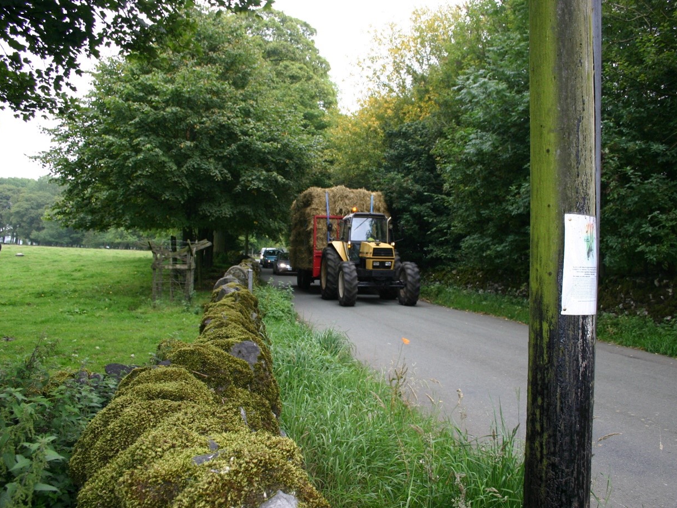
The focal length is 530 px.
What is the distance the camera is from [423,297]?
1859 centimetres

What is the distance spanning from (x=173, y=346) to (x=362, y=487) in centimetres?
161

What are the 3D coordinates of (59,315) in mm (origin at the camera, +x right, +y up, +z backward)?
(-5888, -1309, -11257)

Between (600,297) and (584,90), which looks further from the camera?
(600,297)

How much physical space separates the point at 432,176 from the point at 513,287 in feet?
23.3

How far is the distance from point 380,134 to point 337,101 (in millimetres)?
14973

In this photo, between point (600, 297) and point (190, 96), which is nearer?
point (600, 297)

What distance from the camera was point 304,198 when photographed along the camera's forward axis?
64.9 feet

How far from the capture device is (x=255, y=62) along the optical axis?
19.5 metres

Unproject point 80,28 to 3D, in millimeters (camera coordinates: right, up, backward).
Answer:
(-2687, 2350, -5540)

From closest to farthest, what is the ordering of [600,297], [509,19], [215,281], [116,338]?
[116,338], [600,297], [509,19], [215,281]

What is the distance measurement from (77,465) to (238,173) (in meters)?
15.9

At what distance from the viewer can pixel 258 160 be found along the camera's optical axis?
57.0 feet

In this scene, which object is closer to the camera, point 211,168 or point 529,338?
point 529,338

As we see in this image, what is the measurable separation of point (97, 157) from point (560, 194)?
1690 centimetres

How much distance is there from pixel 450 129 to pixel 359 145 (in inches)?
323

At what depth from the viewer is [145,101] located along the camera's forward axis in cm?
1613

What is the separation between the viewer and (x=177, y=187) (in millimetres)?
15786

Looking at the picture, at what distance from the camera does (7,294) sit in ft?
51.8

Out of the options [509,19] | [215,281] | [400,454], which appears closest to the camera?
[400,454]

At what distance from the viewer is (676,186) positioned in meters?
9.25

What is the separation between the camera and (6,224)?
262 feet

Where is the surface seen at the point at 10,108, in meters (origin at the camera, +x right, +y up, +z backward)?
(-4.09, 1.82, -6.66)
